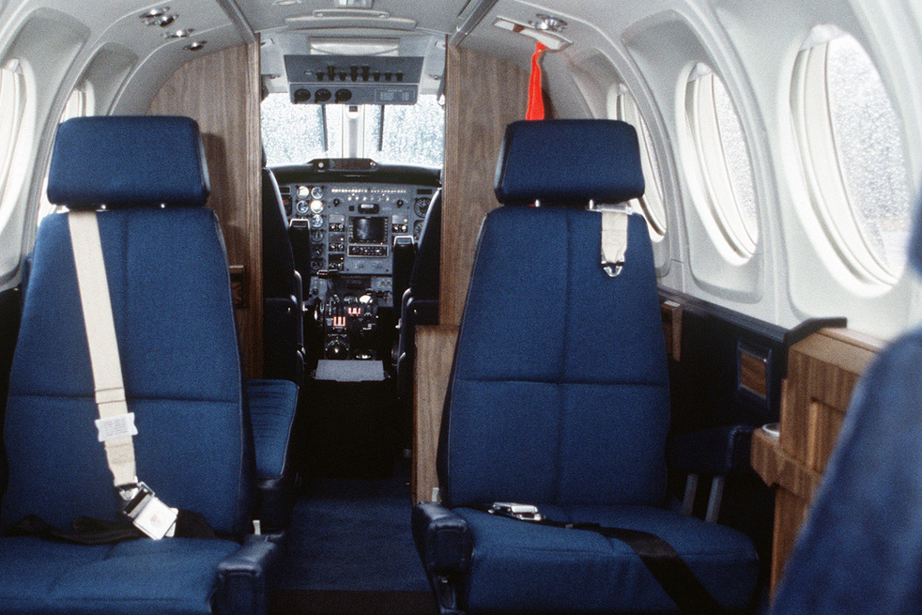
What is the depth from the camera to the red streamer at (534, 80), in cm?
444.9
